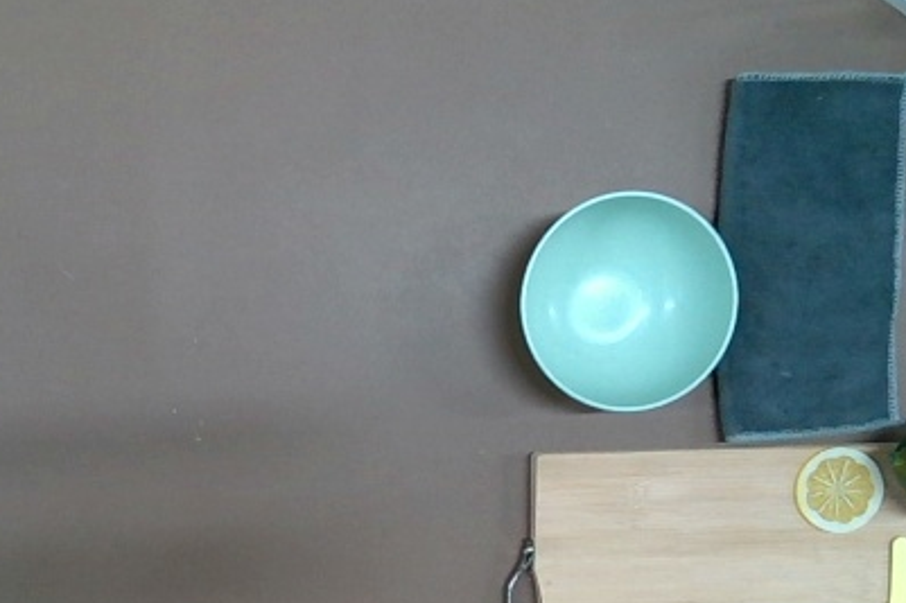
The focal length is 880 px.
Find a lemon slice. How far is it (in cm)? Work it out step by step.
Position in the image: (837, 484)
Opposite edges: (796, 490), (884, 490)
Apparent size = 884 - 796 = 88 px
Real size ≈ 6.0 cm
Distance = focal length * real size / apparent size = 880 * 6.0 / 88 = 60.0 cm
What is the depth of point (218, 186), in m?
0.574
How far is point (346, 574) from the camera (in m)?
0.602
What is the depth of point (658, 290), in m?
0.567
